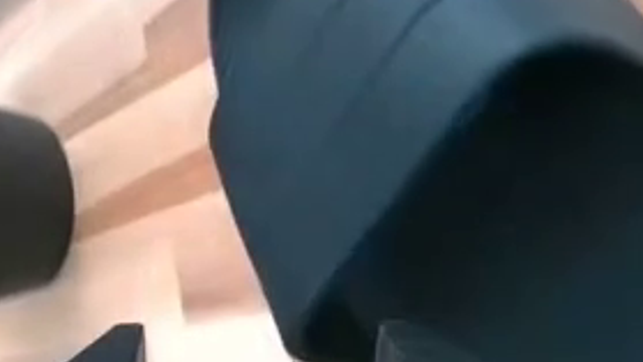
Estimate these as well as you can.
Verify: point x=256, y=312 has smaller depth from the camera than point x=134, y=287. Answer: Yep.
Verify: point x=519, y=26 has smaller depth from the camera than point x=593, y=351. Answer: Yep.
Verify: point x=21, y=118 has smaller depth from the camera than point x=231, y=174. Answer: Nope.
